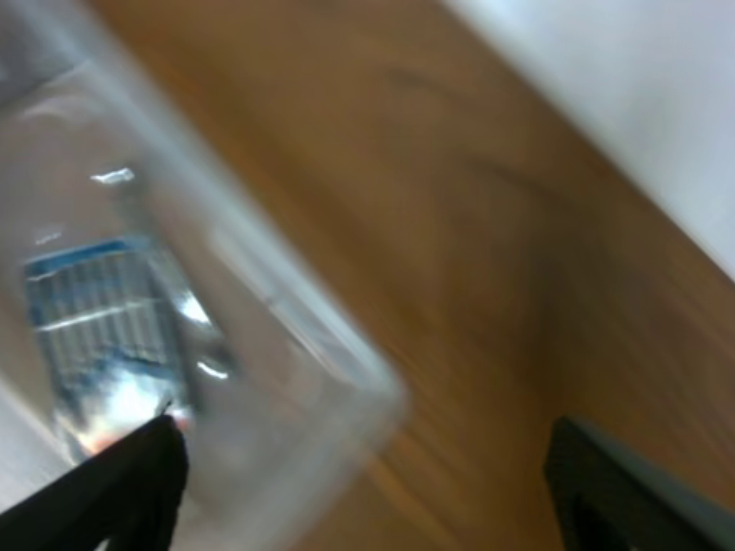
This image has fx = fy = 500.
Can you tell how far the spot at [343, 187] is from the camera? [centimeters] 40.0
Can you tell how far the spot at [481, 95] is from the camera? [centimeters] 44.7
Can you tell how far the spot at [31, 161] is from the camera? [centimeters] 34.8
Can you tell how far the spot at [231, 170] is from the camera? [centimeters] 38.1
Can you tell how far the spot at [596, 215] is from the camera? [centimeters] 45.3
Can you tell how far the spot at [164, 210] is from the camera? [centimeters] 36.4
